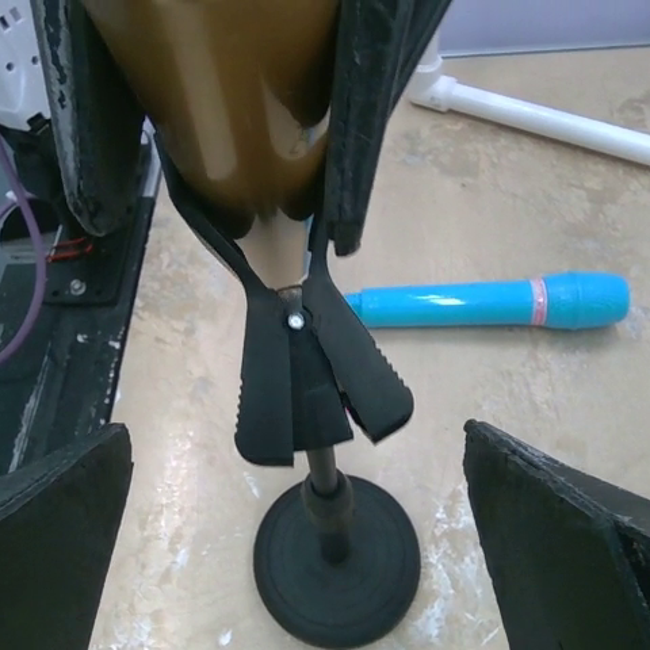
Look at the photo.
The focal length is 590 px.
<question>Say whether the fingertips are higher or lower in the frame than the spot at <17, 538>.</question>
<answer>The fingertips are higher in the frame.</answer>
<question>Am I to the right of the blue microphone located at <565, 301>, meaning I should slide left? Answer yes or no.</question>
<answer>no</answer>
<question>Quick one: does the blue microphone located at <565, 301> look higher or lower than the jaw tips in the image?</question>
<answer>In the image, the blue microphone located at <565, 301> appears higher than the jaw tips.</answer>
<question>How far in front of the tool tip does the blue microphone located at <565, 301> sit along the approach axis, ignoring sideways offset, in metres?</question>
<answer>0.235 m along the approach axis.</answer>
